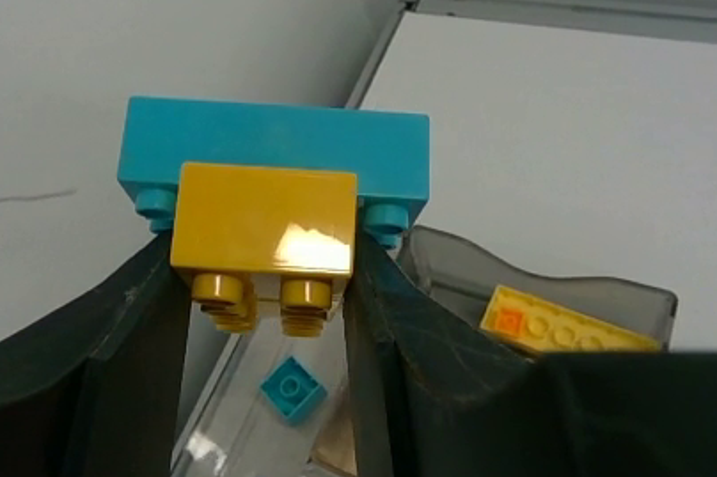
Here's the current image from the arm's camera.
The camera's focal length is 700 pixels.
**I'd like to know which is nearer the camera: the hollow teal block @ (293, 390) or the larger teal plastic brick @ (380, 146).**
The larger teal plastic brick

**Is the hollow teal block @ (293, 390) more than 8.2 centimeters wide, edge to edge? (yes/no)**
No

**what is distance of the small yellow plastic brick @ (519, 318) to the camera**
Approx. 42.5 centimeters

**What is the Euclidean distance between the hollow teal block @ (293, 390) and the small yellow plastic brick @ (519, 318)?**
Approx. 15.3 centimeters

